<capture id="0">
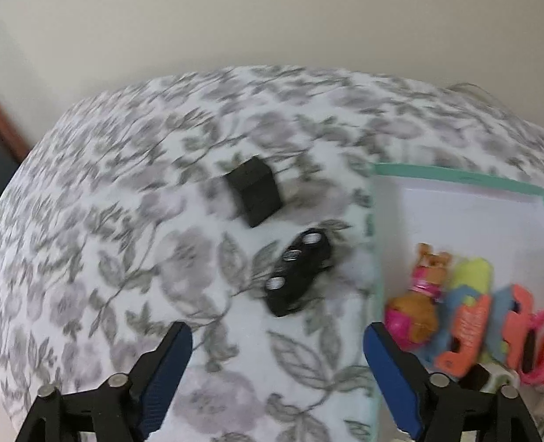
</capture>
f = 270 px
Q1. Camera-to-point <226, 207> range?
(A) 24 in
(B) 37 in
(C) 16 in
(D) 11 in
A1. D

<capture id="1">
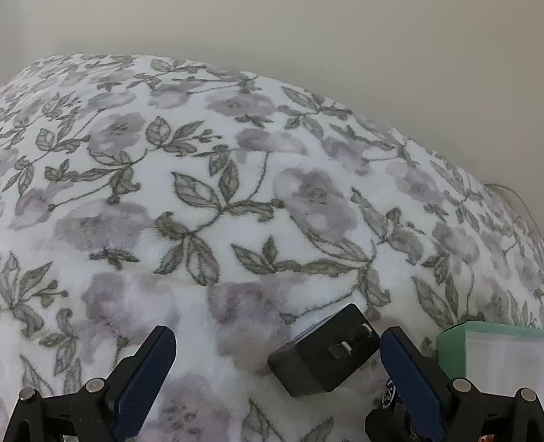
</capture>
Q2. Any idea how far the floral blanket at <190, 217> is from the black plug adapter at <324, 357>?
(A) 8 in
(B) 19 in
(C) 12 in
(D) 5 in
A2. D

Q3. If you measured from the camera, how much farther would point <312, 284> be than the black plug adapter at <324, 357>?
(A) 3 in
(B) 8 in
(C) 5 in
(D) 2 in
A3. A

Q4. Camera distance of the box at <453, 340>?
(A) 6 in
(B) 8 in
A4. A

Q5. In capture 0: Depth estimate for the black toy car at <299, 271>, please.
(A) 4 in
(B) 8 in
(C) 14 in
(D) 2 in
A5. B

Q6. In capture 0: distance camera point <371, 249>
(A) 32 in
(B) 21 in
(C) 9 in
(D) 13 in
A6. C

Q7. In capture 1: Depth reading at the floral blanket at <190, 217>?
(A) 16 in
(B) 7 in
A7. B

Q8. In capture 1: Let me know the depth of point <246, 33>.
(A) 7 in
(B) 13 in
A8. B

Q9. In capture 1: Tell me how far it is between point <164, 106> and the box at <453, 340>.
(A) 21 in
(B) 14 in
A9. B

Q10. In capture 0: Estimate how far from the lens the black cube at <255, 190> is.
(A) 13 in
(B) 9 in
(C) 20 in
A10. B

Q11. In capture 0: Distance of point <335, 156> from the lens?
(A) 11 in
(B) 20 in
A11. A

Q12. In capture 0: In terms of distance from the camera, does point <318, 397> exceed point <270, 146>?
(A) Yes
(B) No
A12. B

